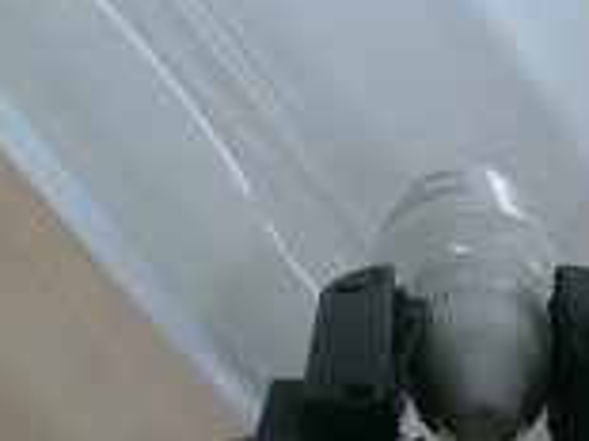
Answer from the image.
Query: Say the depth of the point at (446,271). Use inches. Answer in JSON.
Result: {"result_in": 4.4}
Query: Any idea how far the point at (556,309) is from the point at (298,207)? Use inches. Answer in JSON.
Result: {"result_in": 6.6}
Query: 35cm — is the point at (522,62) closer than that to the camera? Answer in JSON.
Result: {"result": true}
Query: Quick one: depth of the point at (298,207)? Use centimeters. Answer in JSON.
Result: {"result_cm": 26.5}
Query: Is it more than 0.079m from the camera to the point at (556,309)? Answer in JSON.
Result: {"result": true}
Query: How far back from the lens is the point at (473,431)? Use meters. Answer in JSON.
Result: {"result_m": 0.090}
